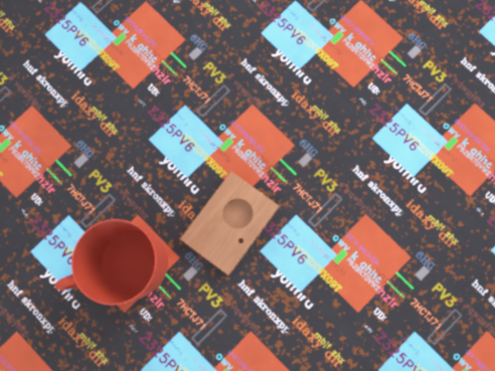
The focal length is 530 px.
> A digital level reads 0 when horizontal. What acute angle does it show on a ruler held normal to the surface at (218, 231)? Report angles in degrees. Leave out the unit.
90
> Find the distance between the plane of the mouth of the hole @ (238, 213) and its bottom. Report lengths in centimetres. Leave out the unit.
0.9
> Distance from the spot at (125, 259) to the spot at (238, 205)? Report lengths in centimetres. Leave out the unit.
14.1
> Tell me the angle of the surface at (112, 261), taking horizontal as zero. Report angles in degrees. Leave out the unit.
0
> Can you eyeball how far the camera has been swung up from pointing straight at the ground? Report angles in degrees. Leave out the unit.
11
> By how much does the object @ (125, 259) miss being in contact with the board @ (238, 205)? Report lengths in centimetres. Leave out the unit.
1.9
